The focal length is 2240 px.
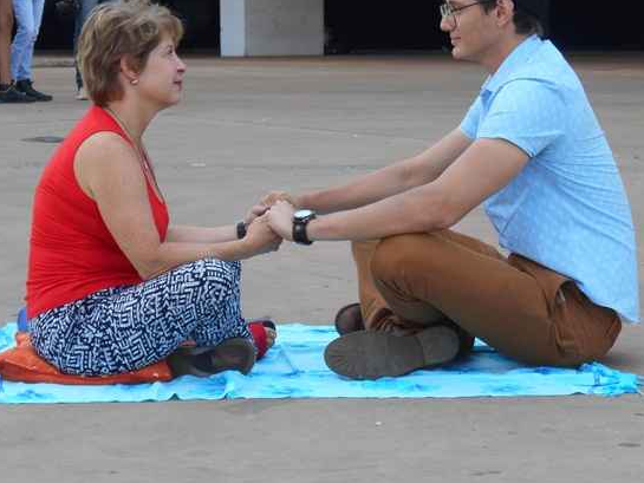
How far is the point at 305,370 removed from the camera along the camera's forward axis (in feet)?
21.5

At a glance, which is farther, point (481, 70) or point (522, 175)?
point (481, 70)

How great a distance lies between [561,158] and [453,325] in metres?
0.61

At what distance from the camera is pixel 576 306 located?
641 centimetres

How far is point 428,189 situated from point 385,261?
0.25 meters

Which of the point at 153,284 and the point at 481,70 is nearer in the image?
the point at 153,284

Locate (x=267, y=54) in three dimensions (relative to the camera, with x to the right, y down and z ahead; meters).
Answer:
(-0.89, -3.07, 36.89)

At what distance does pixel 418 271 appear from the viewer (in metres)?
6.13

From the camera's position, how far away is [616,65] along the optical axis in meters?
30.1

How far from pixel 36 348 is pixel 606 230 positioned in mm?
1656

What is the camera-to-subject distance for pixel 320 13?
3797 cm

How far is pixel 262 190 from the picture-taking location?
11573 mm

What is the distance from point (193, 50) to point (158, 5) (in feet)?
128

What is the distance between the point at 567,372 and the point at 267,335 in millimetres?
971

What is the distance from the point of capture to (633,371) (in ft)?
21.3

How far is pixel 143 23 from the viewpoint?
619 centimetres

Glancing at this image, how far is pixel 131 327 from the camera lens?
617cm

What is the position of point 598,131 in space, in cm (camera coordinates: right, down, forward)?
(80, -32, 646)

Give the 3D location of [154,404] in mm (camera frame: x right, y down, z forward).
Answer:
(-449, 436, 5998)

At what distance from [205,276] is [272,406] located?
460 millimetres
